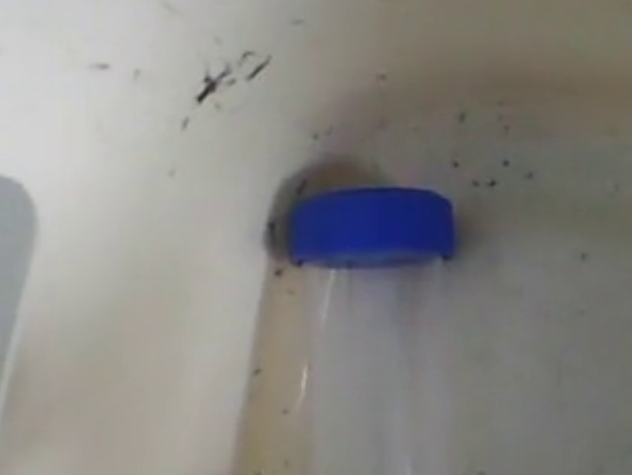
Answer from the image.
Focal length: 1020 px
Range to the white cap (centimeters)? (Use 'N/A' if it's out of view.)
N/A
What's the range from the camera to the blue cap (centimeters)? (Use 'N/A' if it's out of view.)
21.1 cm
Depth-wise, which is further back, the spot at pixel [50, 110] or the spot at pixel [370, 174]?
the spot at pixel [370, 174]
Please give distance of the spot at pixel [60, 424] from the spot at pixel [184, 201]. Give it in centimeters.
4.9 cm
